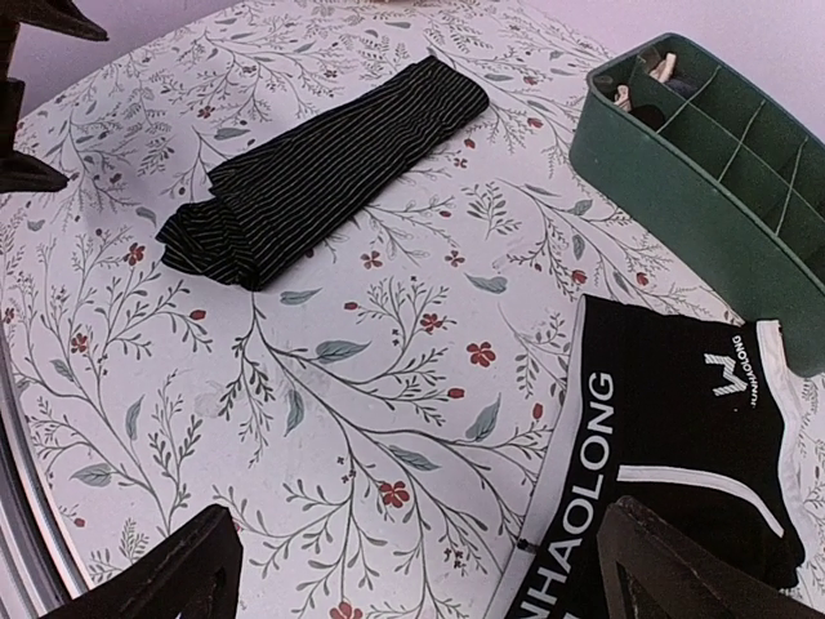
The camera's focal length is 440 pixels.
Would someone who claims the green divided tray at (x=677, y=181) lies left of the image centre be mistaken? yes
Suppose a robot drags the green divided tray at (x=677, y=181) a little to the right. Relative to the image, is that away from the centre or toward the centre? away from the centre
